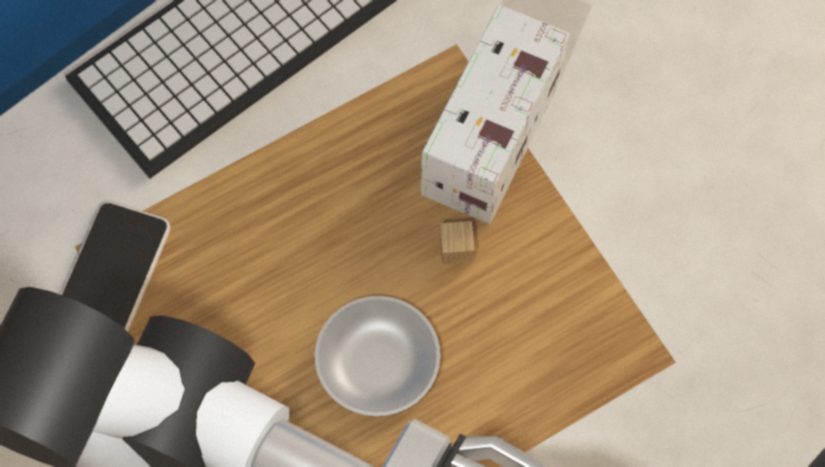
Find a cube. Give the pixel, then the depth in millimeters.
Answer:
[456, 242], 1397 millimeters

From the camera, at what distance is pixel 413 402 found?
4.418ft

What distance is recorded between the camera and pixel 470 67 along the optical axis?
4.553 ft

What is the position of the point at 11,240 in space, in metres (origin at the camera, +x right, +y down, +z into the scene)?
(-0.359, 0.007, 1.426)

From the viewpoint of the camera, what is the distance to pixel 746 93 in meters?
1.484

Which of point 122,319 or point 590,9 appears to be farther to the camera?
point 590,9

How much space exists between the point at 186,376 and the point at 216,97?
1.588ft

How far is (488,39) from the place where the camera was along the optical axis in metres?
1.398

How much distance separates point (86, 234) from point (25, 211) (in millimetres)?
60

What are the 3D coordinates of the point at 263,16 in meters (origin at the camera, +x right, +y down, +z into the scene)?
(-0.140, -0.204, 1.497)

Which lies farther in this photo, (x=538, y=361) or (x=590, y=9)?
(x=590, y=9)

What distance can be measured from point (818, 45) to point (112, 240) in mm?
680

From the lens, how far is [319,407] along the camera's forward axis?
1.369 meters

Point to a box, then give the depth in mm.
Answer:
(493, 114), 1371 mm

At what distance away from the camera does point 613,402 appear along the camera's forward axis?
137.3 centimetres

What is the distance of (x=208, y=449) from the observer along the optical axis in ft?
3.373

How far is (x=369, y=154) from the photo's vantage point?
4.786ft

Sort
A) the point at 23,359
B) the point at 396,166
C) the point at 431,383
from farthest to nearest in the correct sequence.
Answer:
the point at 396,166, the point at 431,383, the point at 23,359

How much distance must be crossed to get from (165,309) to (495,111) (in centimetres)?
33.7
